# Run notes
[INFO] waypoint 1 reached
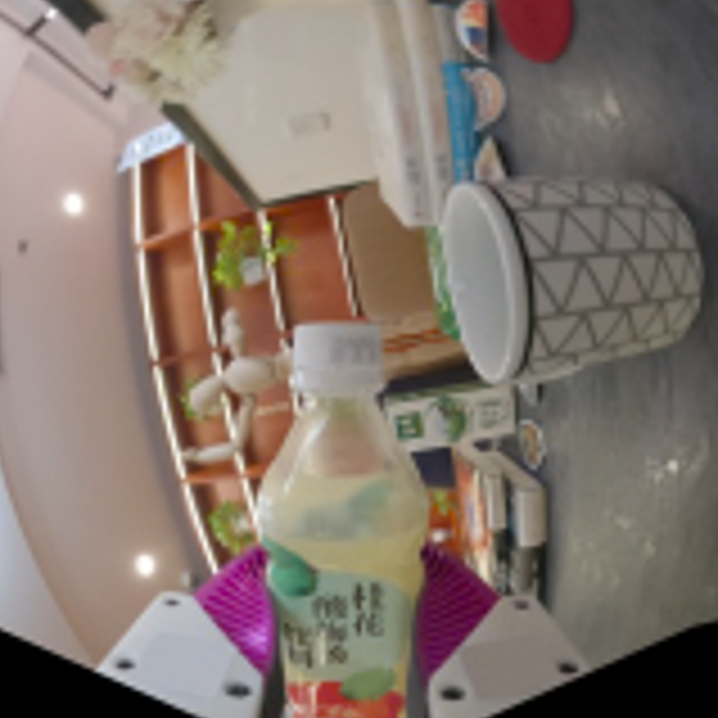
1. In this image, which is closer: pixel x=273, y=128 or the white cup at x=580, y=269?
white cup at x=580, y=269
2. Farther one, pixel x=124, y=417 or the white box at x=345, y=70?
pixel x=124, y=417
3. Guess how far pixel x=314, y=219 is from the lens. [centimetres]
229.5
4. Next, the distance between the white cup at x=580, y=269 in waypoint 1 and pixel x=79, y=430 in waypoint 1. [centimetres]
225.2
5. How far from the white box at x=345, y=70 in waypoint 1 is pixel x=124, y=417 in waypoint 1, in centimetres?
224.5
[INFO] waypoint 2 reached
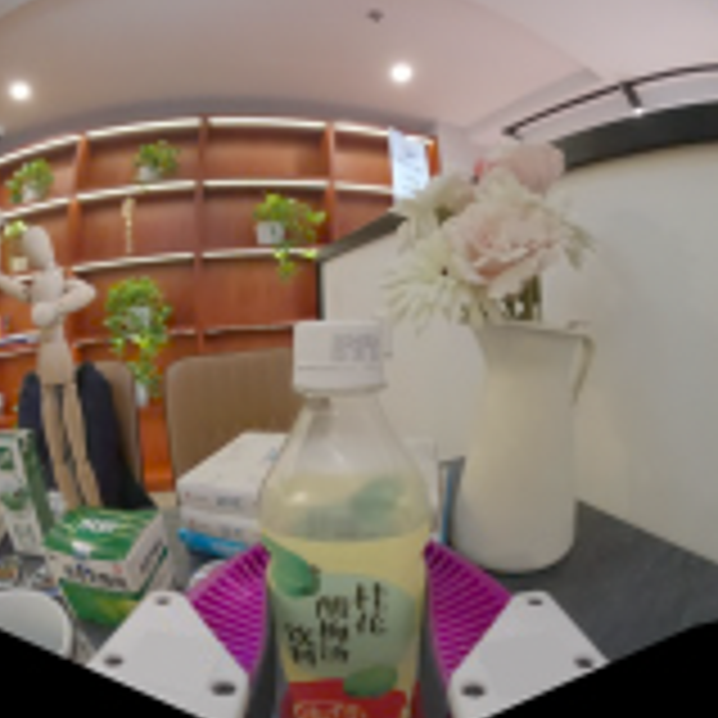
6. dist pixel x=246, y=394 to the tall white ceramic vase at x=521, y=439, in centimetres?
79.8
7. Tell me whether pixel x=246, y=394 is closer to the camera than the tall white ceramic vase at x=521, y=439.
nope
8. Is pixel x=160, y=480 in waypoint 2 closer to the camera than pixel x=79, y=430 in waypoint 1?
nope
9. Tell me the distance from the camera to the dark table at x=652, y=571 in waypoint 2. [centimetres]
24.2
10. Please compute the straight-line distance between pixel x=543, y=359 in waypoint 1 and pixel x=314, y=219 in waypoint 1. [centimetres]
235.9
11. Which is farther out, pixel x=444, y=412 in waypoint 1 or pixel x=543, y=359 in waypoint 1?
pixel x=444, y=412 in waypoint 1
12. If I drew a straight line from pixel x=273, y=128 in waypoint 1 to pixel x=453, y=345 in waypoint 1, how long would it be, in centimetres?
72.2
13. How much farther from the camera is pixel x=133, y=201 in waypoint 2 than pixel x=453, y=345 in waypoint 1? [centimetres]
151.1
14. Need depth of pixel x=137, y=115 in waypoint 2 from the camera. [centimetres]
182.9
